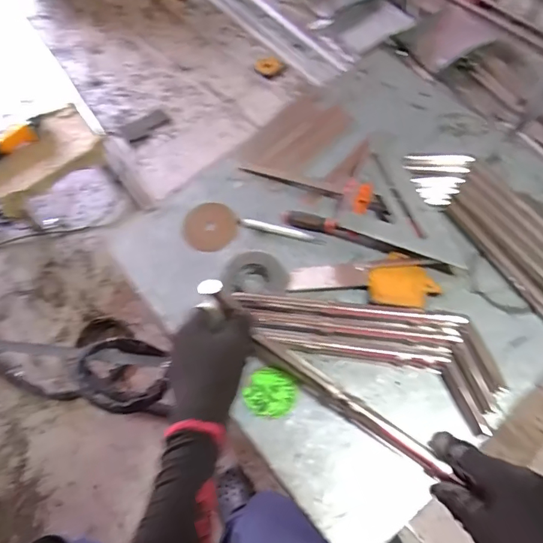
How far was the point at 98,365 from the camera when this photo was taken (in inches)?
61.51

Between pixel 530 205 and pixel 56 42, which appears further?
pixel 56 42

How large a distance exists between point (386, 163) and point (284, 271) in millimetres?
224

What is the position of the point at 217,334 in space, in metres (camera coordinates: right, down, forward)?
(-0.057, 0.068, 0.512)

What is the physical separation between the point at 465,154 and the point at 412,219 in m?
0.18

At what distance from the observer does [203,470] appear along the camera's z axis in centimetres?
43.2

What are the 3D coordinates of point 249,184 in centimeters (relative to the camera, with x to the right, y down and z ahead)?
(-3.5, -13.9, 76.6)

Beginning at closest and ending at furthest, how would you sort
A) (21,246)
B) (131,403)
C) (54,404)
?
(131,403), (54,404), (21,246)

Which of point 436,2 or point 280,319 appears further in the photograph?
point 436,2

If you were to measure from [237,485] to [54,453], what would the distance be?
584 mm

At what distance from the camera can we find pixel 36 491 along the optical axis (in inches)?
55.98

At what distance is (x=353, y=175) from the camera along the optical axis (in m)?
0.72

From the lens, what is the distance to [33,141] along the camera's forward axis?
166.5 cm

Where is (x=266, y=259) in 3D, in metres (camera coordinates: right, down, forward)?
(-0.007, -0.017, 0.695)

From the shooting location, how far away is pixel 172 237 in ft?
2.34

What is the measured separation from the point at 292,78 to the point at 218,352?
184.0 cm

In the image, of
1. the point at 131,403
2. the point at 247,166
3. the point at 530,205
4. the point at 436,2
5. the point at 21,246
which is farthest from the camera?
the point at 436,2

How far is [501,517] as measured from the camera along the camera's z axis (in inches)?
18.09

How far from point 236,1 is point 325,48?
21.47 inches

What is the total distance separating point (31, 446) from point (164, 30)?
1.94 meters

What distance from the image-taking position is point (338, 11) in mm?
2299

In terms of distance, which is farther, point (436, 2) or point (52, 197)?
point (436, 2)

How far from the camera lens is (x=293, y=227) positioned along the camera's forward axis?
71.2cm
